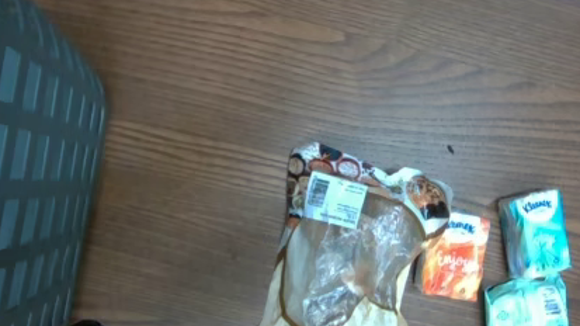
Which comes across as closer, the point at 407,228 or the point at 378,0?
the point at 407,228

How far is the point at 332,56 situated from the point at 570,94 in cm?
23.1

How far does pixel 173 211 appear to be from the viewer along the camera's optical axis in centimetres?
40.9

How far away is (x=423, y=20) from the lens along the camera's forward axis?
16.53 inches

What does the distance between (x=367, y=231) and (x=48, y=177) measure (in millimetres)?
229

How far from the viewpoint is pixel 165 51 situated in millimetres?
418

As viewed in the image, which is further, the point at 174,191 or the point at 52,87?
the point at 174,191

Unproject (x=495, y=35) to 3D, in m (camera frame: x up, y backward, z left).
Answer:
(0.120, -0.419, -0.193)

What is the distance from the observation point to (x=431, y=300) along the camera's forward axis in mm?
403

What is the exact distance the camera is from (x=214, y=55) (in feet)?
1.370

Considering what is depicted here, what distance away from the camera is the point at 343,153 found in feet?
1.349

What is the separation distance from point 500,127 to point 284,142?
202mm

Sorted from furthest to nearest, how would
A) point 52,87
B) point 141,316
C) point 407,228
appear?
point 141,316 > point 407,228 > point 52,87

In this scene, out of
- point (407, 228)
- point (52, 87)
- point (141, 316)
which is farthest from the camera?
point (141, 316)

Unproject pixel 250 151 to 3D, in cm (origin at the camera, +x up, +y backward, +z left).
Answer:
(1.0, -41.2, 3.4)

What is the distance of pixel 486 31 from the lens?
16.50 inches

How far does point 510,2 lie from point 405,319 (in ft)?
1.029

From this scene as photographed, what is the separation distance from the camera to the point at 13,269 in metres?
0.276

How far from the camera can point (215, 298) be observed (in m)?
0.404

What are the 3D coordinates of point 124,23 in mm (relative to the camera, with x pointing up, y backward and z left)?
(121, -419, 143)

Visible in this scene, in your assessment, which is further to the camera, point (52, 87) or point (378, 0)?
point (378, 0)

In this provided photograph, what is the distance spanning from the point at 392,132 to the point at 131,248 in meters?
0.253

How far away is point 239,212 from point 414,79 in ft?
0.657
